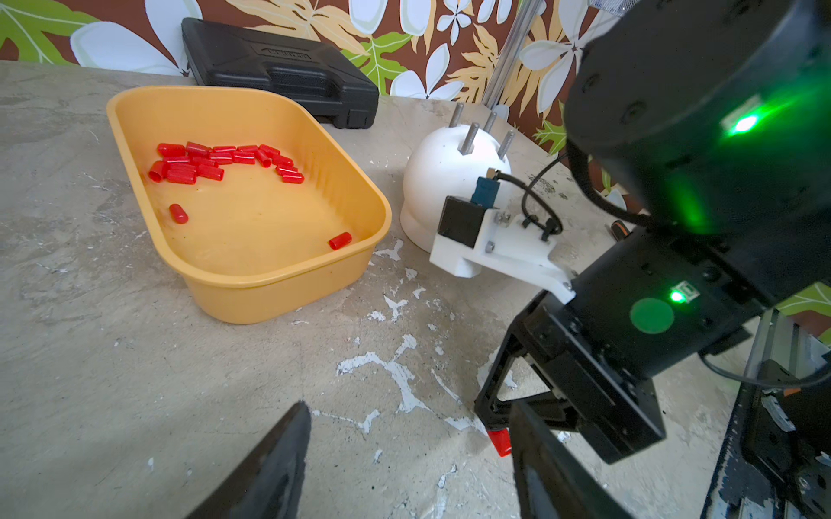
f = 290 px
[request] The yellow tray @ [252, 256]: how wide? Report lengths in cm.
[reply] 17.0
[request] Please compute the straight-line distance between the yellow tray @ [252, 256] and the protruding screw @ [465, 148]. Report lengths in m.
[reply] 0.212
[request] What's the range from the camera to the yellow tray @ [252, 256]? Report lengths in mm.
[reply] 255
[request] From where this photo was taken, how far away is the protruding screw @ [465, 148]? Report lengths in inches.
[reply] 10.6
